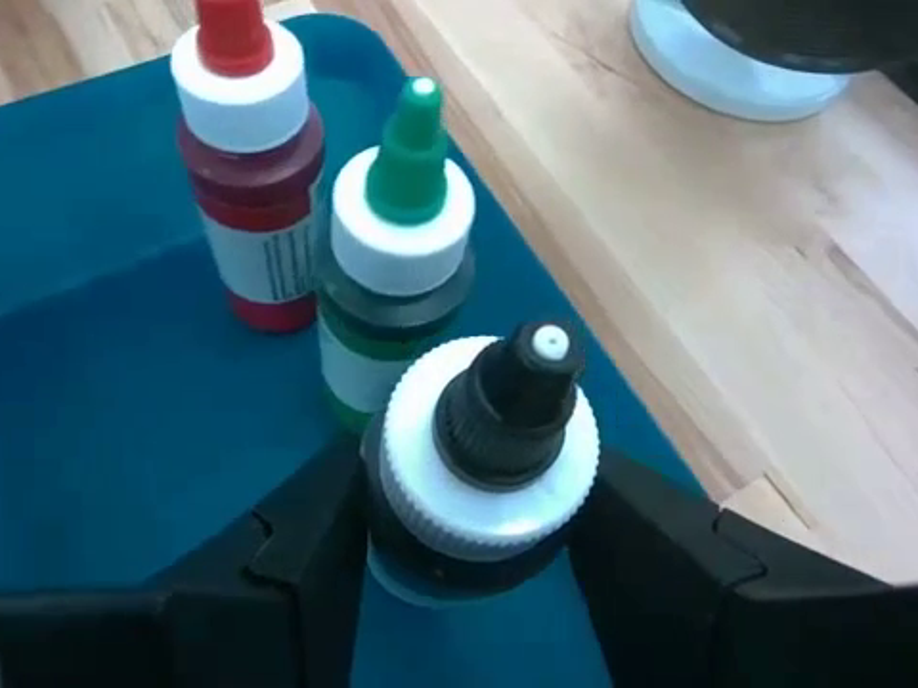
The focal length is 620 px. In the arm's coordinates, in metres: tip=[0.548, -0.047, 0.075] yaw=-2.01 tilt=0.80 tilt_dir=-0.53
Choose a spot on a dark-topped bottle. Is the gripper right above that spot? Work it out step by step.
Dark-topped bottle: pixel (488, 444)
Spot straight below the gripper: (463, 453)
Error right in the image ≈ -0.003 m
Error up in the image ≈ -0.008 m
Image right, in the arm's axes = (cos(yaw), sin(yaw)) = (cos(-2.01), sin(-2.01)) = (-0.425, -0.905)
Image up, in the arm's axes = (-sin(yaw), cos(yaw)) = (0.905, -0.425)
Move = error right × image right + error up × image up = -0.003 × (-0.425, -0.905) + (-0.008) × (0.905, -0.425) = (-0.006, 0.006) m
New position = tip + move = (0.548, -0.047) + (-0.006, 0.006) = (0.542, -0.041) m
Distance to move = √((-0.006)² + 0.006²) = 0.008 m
Lined up (within 0.02 m)? 0.008 < 0.02, so yes
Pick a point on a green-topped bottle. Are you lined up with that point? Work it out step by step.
Green-topped bottle: pixel (402, 239)
Spot straight below the gripper: (463, 453)
Error right in the image ≈ -0.012 m
Error up in the image ≈ 0.035 m
Image right, in the arm's axes = (cos(yaw), sin(yaw)) = (cos(-2.01), sin(-2.01)) = (-0.425, -0.905)
Image up, in the arm's axes = (-sin(yaw), cos(yaw)) = (0.905, -0.425)
Move = error right × image right + error up × image up = -0.012 × (-0.425, -0.905) + 0.035 × (0.905, -0.425) = (0.037, -0.004) m
New position = tip + move = (0.548, -0.047) + (0.037, -0.004) = (0.585, -0.051) m
Distance to move = √(0.037² + (-0.004)²) = 0.037 m
Lined up (within 0.02 m)? 0.037 ≥ 0.02, so no
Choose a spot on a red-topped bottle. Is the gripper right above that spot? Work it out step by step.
Red-topped bottle: pixel (241, 163)
Spot straight below the gripper: (463, 453)
Error right in the image ≈ -0.045 m
Error up in the image ≈ 0.064 m
Image right, in the arm's axes = (cos(yaw), sin(yaw)) = (cos(-2.01), sin(-2.01)) = (-0.425, -0.905)
Image up, in the arm's axes = (-sin(yaw), cos(yaw)) = (0.905, -0.425)
Move = error right × image right + error up × image up = -0.045 × (-0.425, -0.905) + 0.064 × (0.905, -0.425) = (0.077, 0.014) m
New position = tip + move = (0.548, -0.047) + (0.077, 0.014) = (0.625, -0.033) m
Distance to move = √(0.077² + 0.014²) = 0.078 m
Lined up (within 0.02 m)? 0.078 ≥ 0.02, so no
